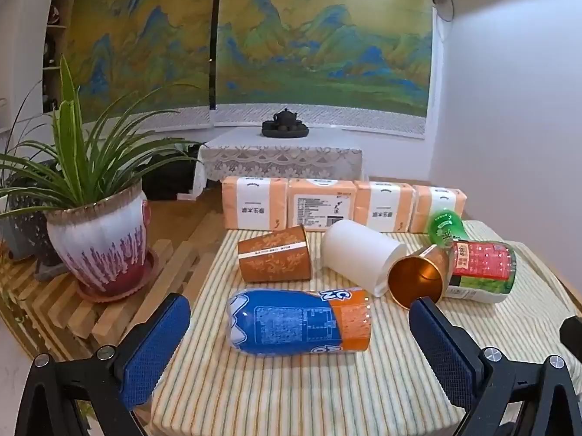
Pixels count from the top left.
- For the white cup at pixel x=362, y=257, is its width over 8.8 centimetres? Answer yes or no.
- No.
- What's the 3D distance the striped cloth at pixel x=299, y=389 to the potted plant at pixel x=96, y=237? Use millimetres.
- The Euclidean distance from the striped cloth at pixel x=299, y=389 to the potted plant at pixel x=96, y=237 measures 270 millimetres.
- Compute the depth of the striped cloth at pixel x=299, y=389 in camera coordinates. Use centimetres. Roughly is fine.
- From where the picture was taken, the striped cloth at pixel x=299, y=389 is about 20 centimetres away.
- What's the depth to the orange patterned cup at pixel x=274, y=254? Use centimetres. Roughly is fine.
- From where the picture was taken, the orange patterned cup at pixel x=274, y=254 is about 31 centimetres away.
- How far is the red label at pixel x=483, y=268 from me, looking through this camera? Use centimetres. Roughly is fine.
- The red label at pixel x=483, y=268 lies at roughly 27 centimetres from the camera.
